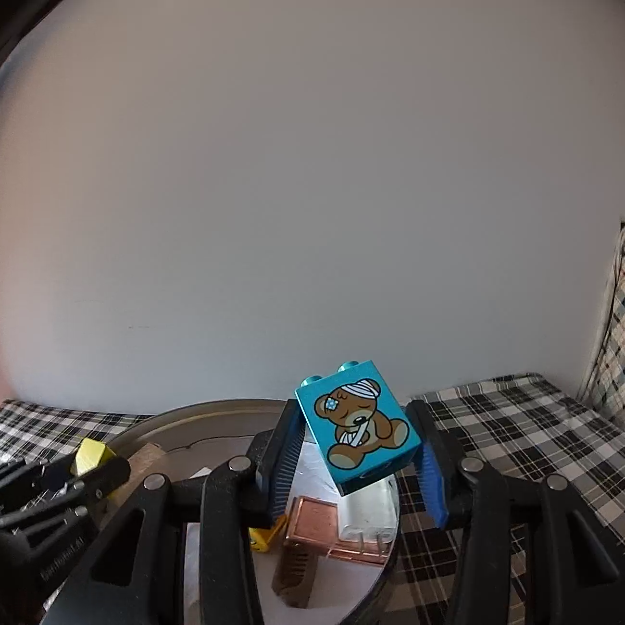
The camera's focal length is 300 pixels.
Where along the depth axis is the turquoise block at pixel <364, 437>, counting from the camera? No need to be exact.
Roughly 0.09 m.
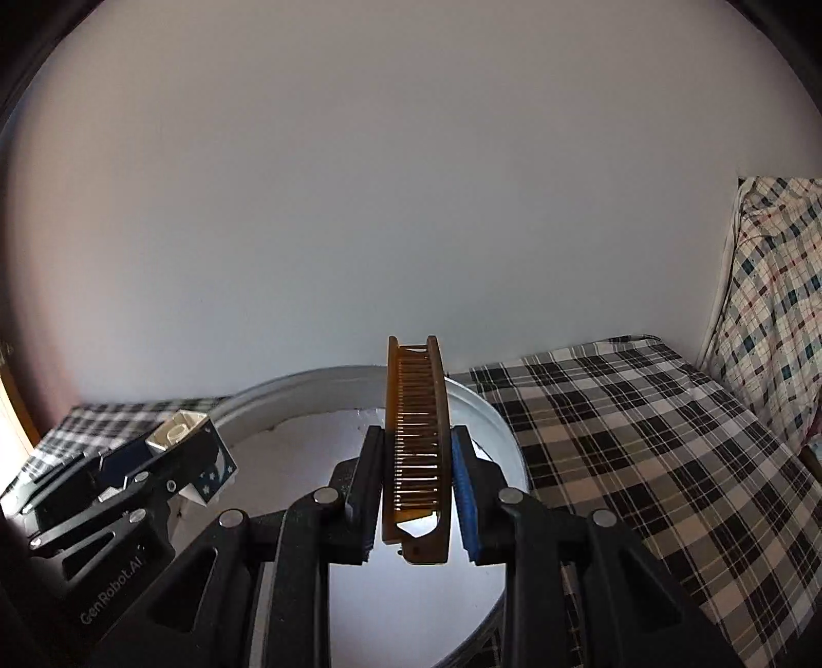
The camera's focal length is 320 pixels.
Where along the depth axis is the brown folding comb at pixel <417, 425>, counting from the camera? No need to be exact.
Roughly 0.12 m.
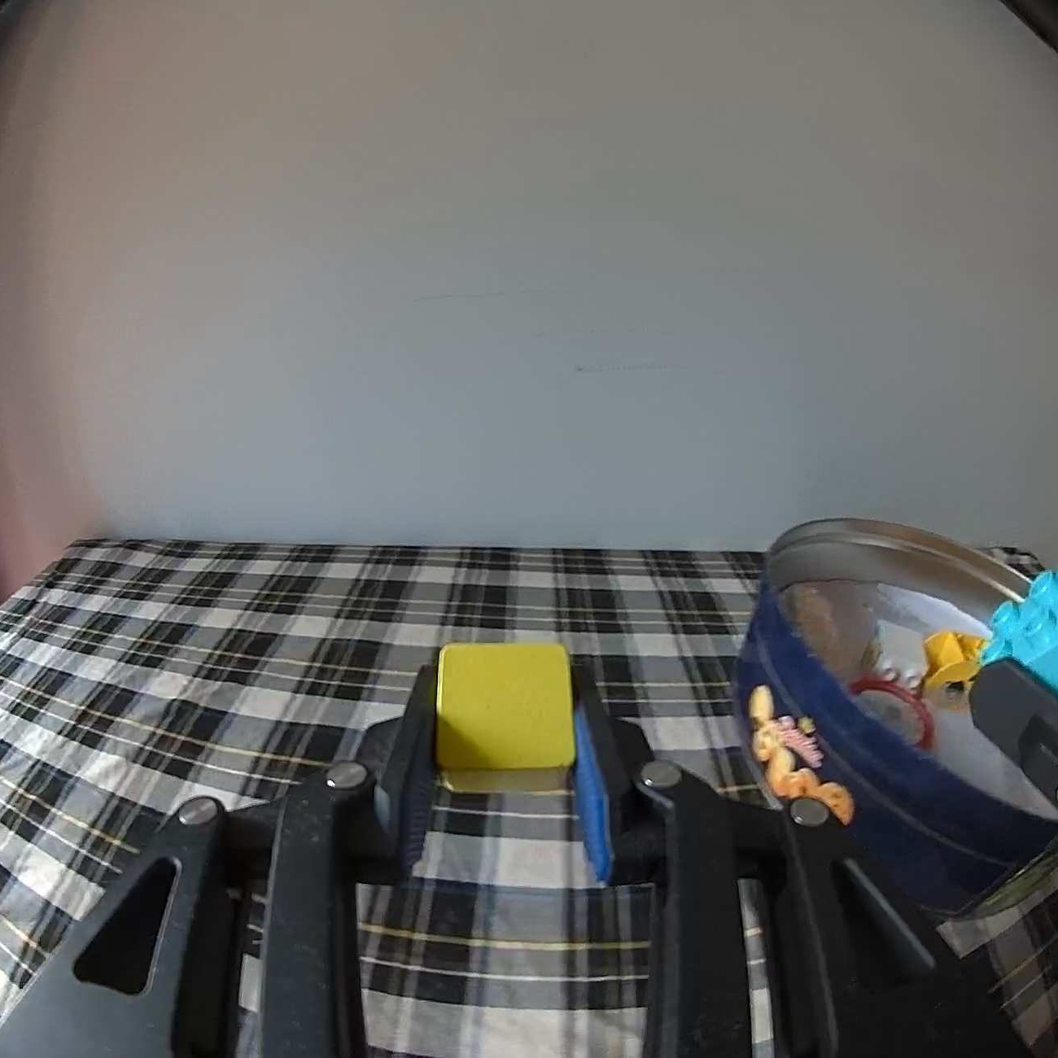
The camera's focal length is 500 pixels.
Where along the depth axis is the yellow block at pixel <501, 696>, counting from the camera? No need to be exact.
Roughly 0.10 m.
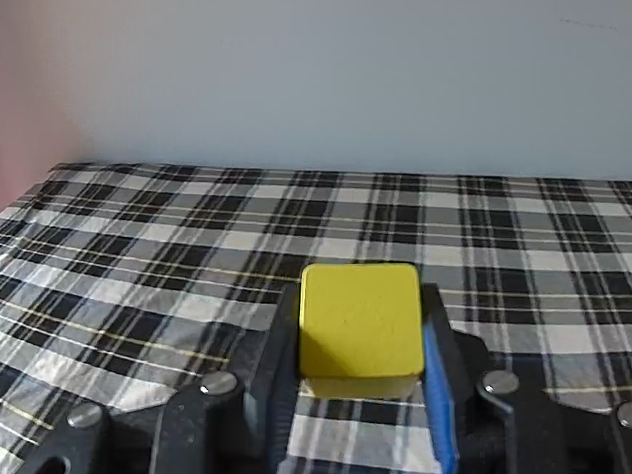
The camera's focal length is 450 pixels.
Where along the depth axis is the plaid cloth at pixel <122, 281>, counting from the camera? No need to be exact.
Roughly 0.26 m.
